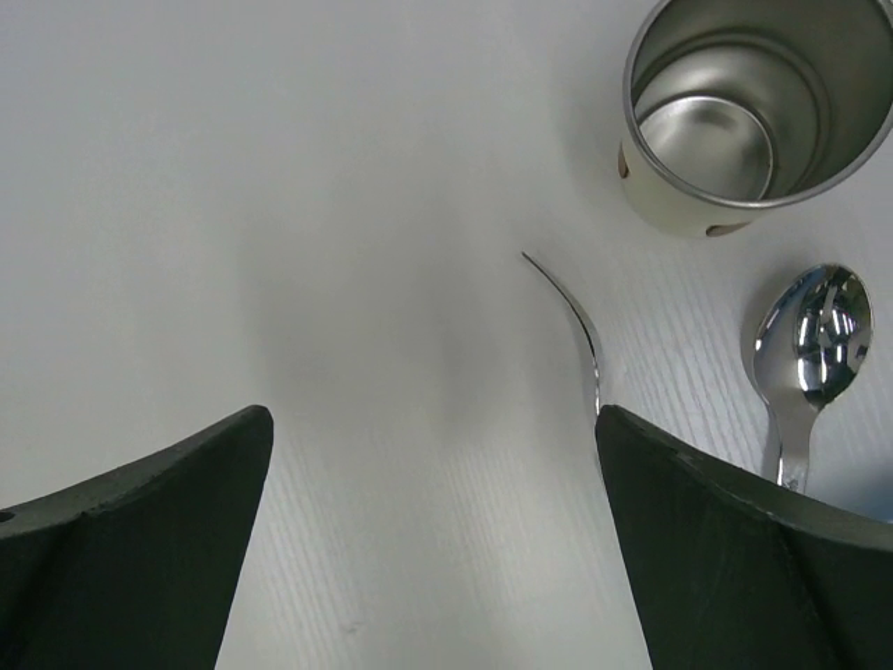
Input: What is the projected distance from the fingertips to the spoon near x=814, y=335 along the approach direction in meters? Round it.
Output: 0.06
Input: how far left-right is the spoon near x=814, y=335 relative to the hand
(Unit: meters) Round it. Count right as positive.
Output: +0.15
